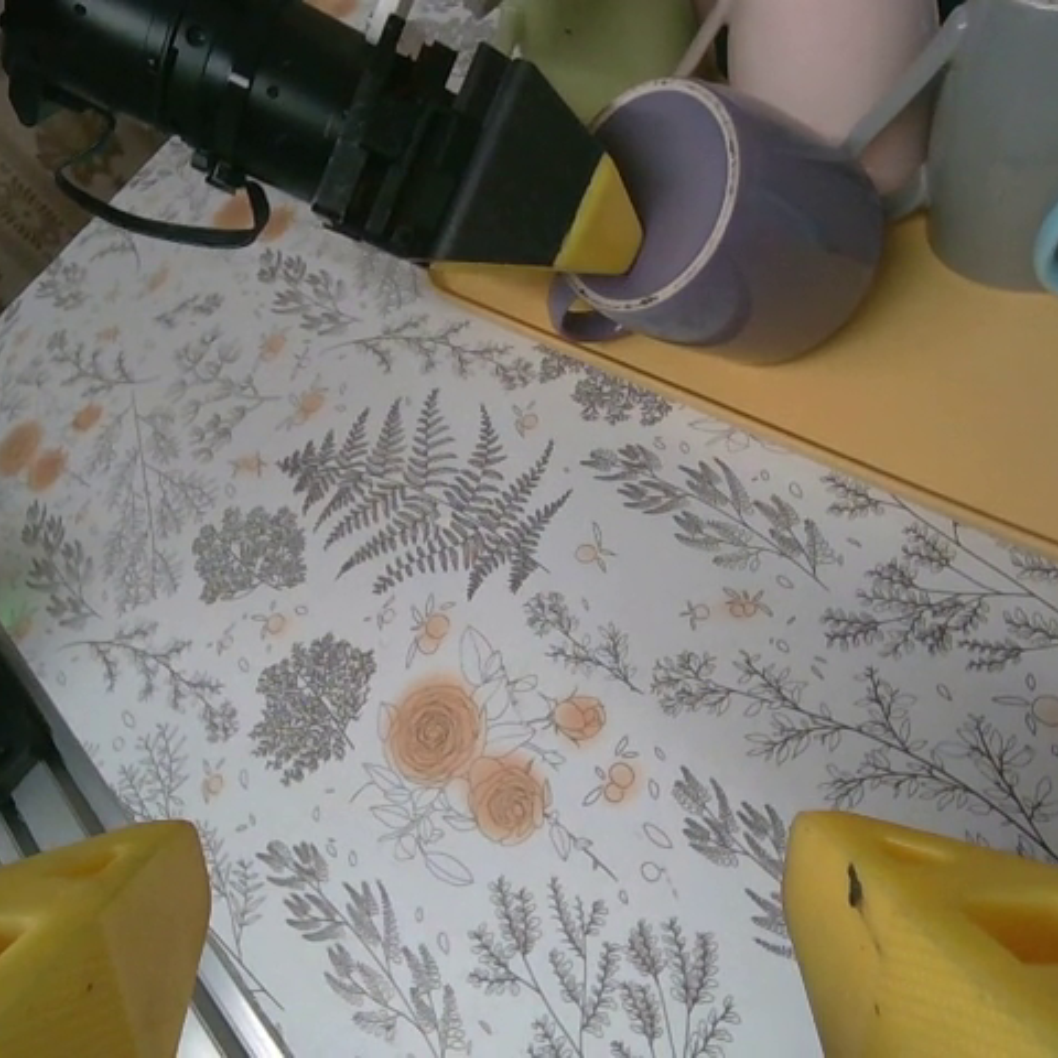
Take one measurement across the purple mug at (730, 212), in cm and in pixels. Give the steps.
Actual size: about 7.7 cm
Opposite edges: (697, 345), (759, 103)
Apparent size = sqrt((759 - 697)^2 + (345 - 103)^2) = 250 px
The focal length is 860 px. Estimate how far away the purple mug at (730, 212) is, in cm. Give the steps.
Depth = focal length * actual size / apparent size = 860 * 7.7 / 250 = 26.5 cm
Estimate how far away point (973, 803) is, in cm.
24.9
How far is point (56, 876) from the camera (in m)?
0.08
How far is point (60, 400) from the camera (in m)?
0.54
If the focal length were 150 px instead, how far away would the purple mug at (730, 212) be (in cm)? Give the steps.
Depth = focal length * actual size / apparent size = 150 * 7.7 / 250 = 4.6 cm
